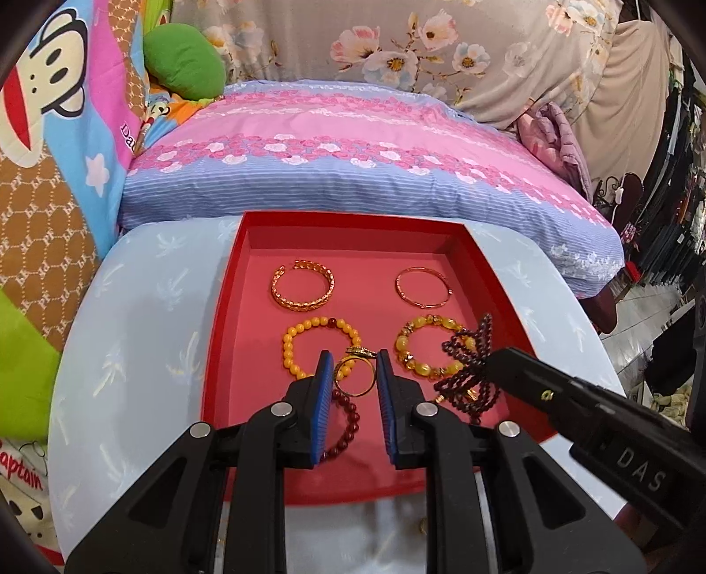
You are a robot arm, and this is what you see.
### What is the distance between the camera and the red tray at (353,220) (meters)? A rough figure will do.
Its depth is about 0.27 meters.

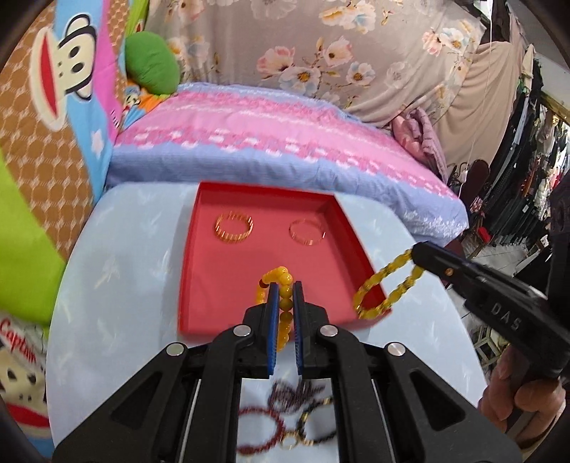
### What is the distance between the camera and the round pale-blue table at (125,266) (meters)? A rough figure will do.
Its depth is about 0.24 meters.

